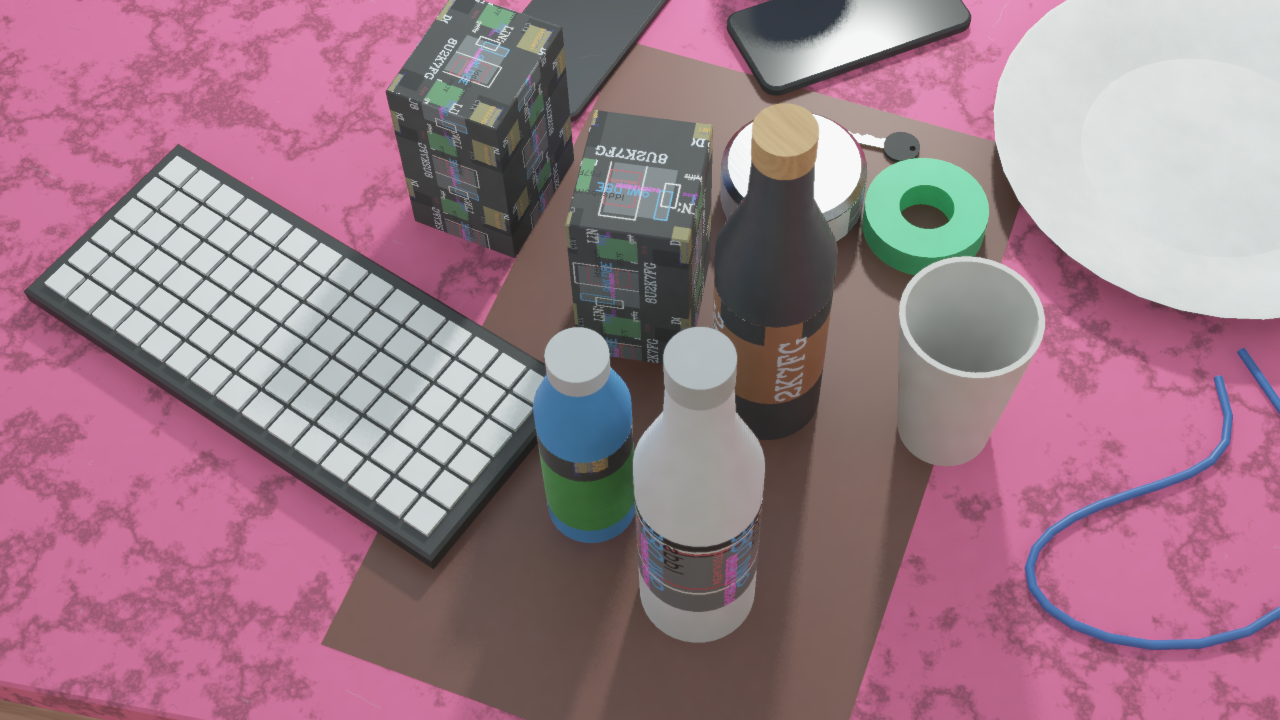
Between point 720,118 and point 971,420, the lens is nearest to point 971,420.
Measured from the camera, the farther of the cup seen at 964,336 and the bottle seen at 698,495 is the cup.
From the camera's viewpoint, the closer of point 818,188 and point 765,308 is point 765,308.
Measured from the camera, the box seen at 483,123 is 910 millimeters away.
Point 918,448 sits 925 millimeters from the camera.
